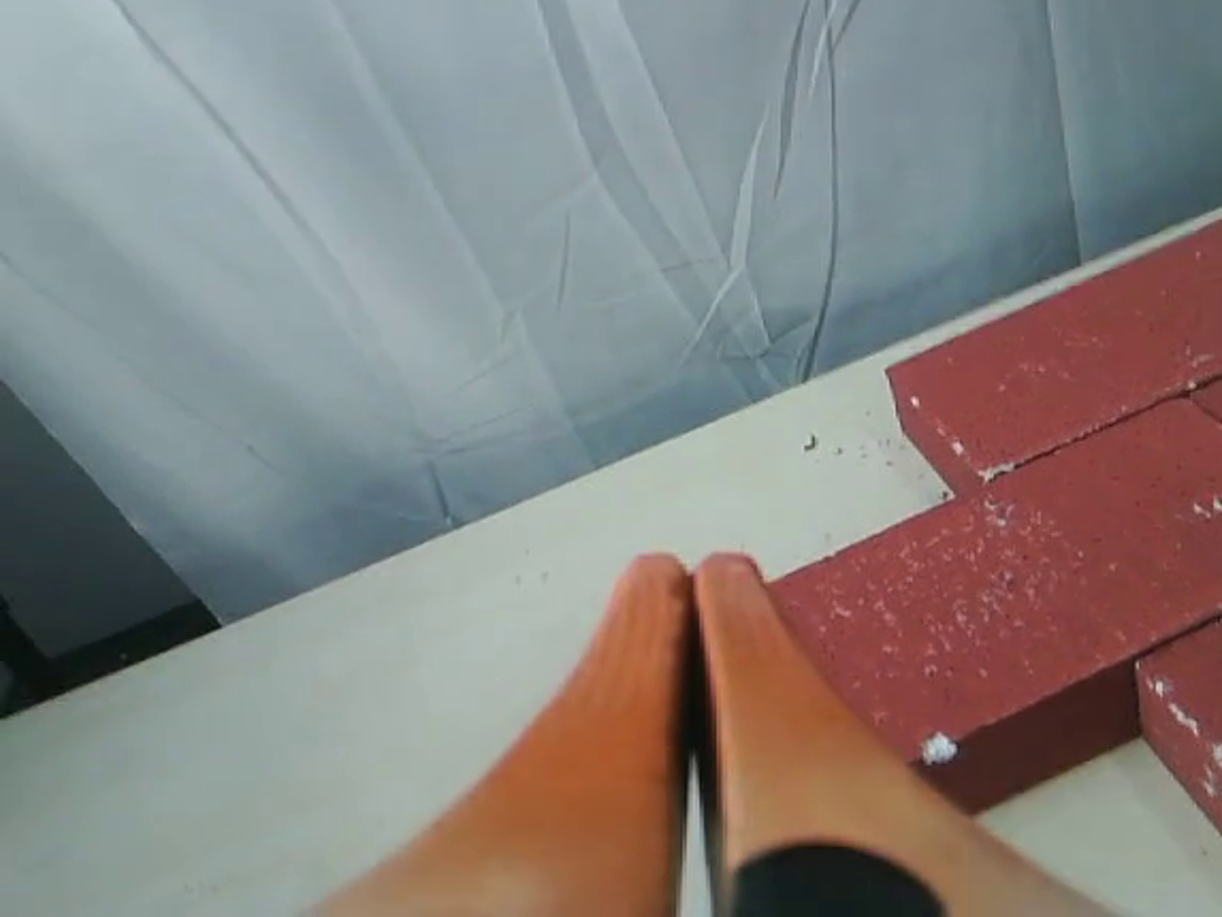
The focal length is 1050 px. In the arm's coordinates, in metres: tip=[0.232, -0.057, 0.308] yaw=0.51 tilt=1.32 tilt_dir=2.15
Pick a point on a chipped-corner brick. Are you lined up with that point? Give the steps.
Chipped-corner brick: pixel (1003, 619)
Spot straight below the gripper: below the image
Error right in the image ≈ 0.067 m
Error up in the image ≈ 0.229 m
Image right, in the arm's axes = (cos(yaw), sin(yaw)) = (cos(0.51), sin(0.51)) = (0.873, 0.488)
Image up, in the arm's axes = (-sin(yaw), cos(yaw)) = (-0.488, 0.873)
Move = error right × image right + error up × image up = 0.067 × (0.873, 0.488) + 0.229 × (-0.488, 0.873) = (-0.053, 0.233) m
Goal = tip + move = (0.232, -0.057) + (-0.053, 0.233) = (0.179, 0.176) m
Distance to move = √((-0.053)² + 0.233²) = 0.239 m
Lined up (within 0.02 m)? 0.239 ≥ 0.02, so no
